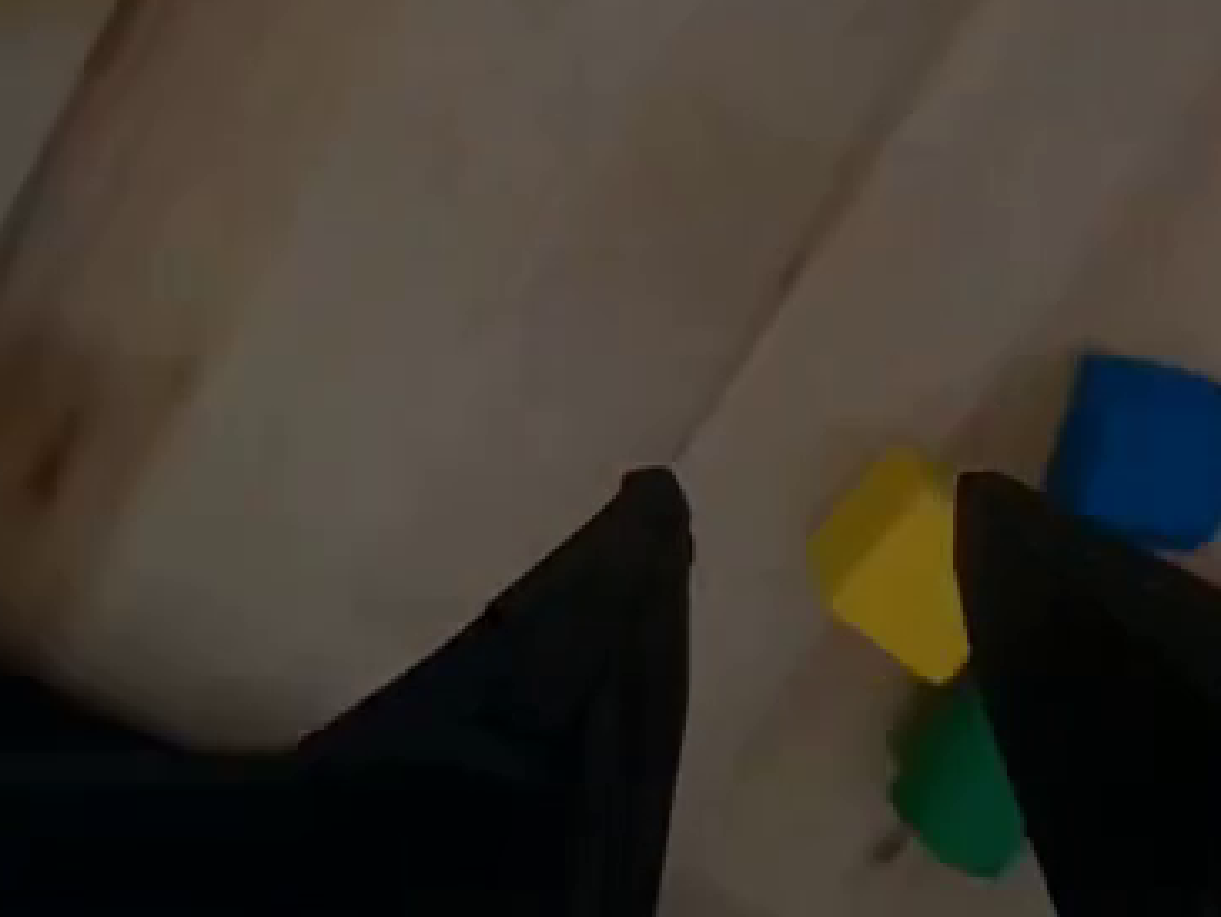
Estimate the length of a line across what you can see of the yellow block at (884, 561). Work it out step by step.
Real size ≈ 3.8 cm
Opposite edges: (876, 464), (893, 654)
Size in pixels = √((893 − 876)² + (654 − 464)²) = 191 px
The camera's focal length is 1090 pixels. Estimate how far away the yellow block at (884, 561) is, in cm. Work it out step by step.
Distance = focal length × real size ÷ size in pixels = 1090 × 3.8 ÷ 191 = 21.7 cm
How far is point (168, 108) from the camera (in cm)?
20.9
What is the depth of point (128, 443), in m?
0.223
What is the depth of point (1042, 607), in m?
0.083
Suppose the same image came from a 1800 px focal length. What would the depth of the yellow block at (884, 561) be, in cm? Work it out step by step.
Distance = focal length × real size ÷ size in pixels = 1800 × 3.8 ÷ 191 = 35.8 cm
